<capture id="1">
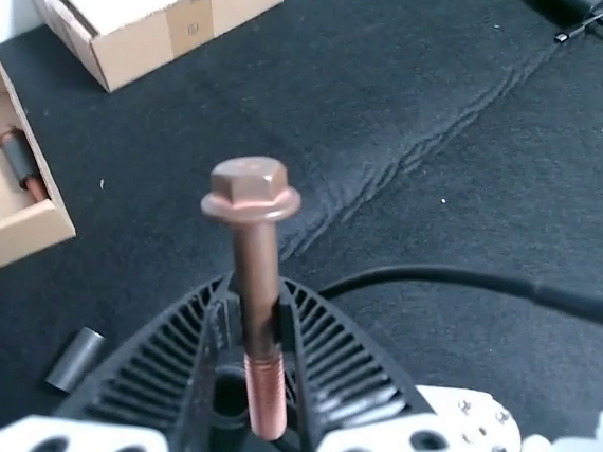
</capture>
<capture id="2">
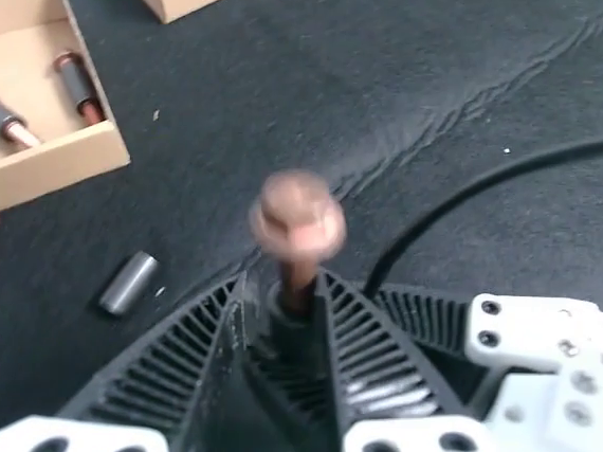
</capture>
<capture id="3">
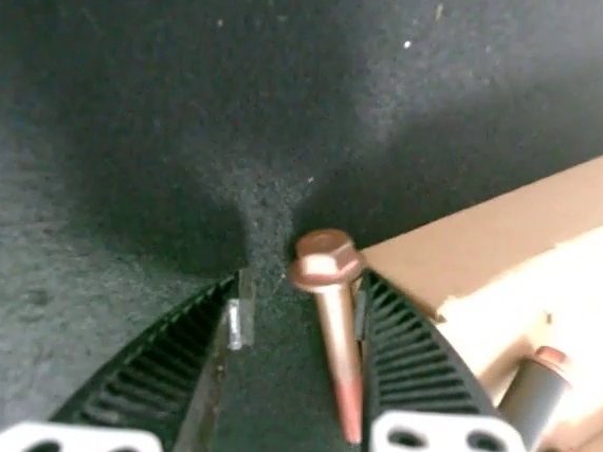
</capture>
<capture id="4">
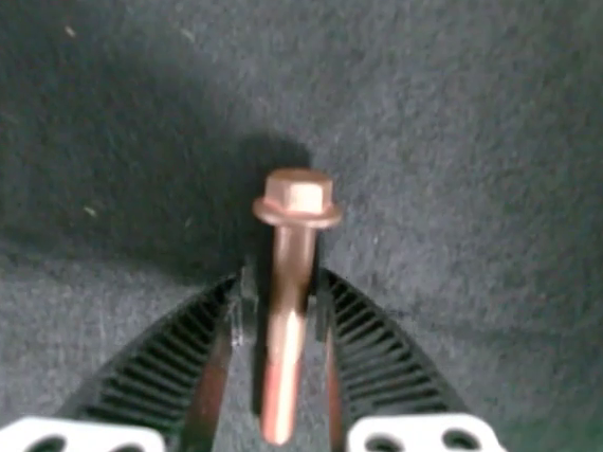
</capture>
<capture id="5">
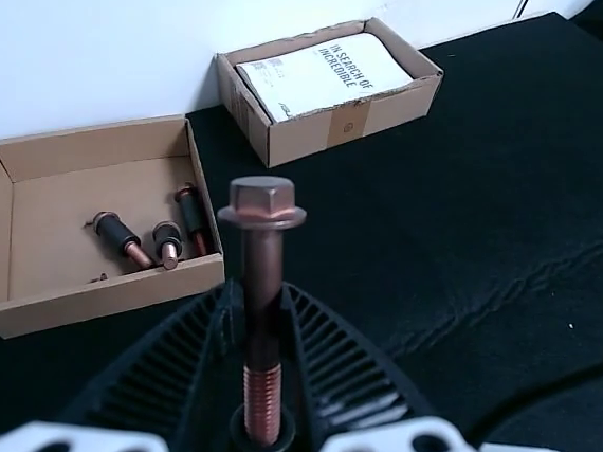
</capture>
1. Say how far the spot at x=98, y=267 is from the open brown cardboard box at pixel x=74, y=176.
~82 mm
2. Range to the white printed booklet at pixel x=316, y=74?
~429 mm
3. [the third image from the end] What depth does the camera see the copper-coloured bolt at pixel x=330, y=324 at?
~131 mm
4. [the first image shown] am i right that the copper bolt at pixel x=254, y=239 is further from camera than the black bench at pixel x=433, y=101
no
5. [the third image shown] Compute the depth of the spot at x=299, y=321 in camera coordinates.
~137 mm
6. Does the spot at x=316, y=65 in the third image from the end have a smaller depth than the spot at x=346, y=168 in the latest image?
yes
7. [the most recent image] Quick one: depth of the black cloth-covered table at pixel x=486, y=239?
~390 mm
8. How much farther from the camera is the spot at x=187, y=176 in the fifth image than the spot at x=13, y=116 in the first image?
59 mm
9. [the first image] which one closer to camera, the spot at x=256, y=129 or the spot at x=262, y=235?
the spot at x=262, y=235
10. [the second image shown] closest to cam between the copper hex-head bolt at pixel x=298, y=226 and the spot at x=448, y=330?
the copper hex-head bolt at pixel x=298, y=226
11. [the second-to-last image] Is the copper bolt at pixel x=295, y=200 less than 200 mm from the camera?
yes
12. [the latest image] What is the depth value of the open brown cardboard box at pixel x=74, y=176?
~358 mm
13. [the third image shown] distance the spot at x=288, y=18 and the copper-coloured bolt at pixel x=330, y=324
~77 mm
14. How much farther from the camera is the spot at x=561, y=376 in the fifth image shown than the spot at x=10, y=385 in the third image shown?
221 mm
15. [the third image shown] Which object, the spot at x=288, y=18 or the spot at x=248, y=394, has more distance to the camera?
the spot at x=248, y=394
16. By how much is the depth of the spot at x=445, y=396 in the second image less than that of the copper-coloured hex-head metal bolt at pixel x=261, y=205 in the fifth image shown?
34 mm
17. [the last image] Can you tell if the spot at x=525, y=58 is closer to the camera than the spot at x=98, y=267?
no
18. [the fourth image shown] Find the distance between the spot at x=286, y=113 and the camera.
~111 mm
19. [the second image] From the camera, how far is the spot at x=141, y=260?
~252 mm
